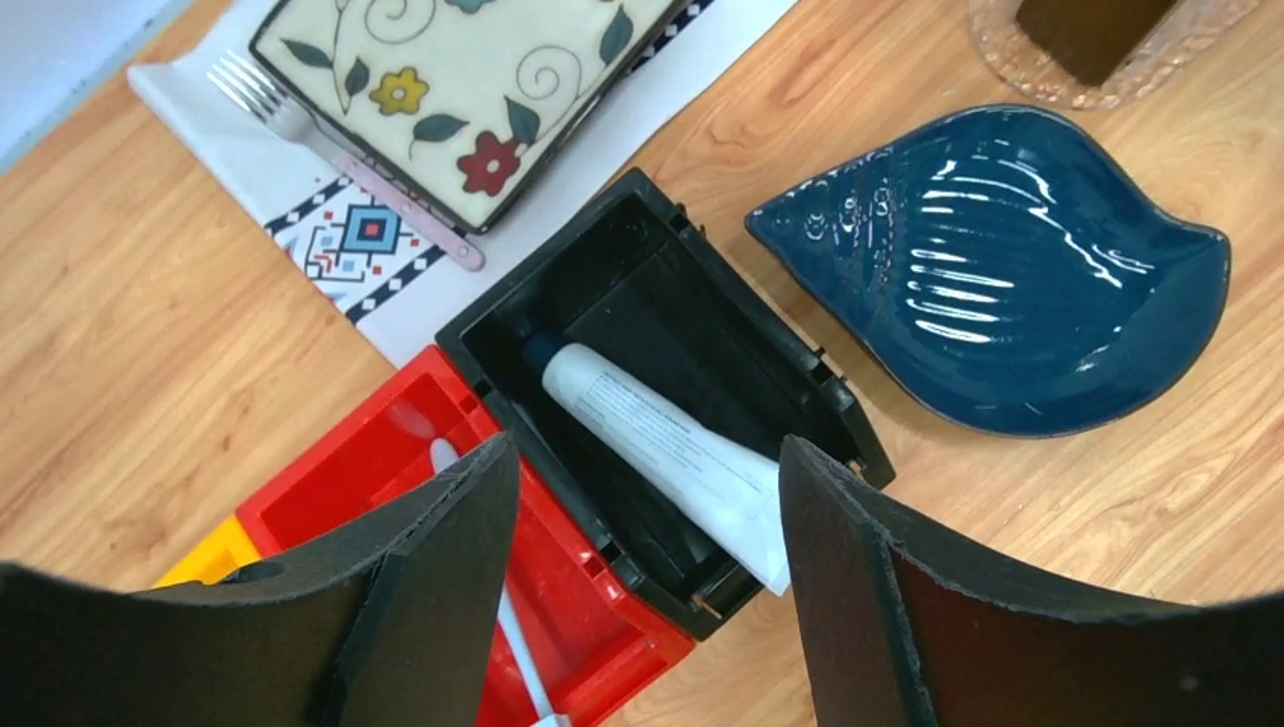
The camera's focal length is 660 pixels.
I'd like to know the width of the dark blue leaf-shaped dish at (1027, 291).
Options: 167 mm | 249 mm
167 mm
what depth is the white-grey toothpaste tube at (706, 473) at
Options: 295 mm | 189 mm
295 mm
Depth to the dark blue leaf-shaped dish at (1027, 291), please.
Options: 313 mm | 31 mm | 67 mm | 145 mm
313 mm
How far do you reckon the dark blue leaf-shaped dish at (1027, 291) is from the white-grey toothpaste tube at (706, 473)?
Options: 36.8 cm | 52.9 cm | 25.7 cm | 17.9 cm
17.9 cm
